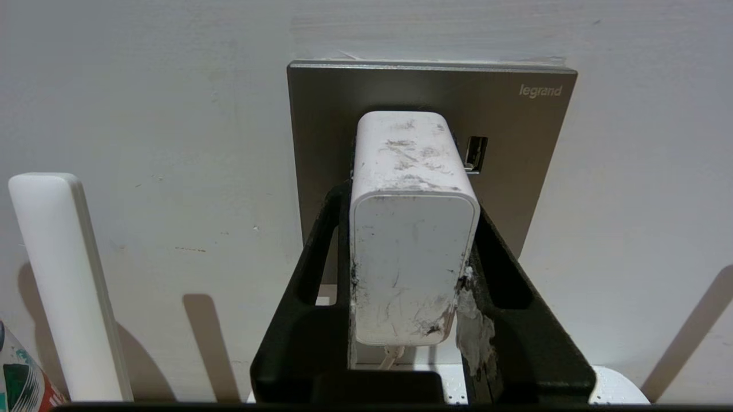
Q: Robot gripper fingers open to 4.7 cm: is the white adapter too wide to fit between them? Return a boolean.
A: False
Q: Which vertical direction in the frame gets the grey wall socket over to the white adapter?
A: Down.
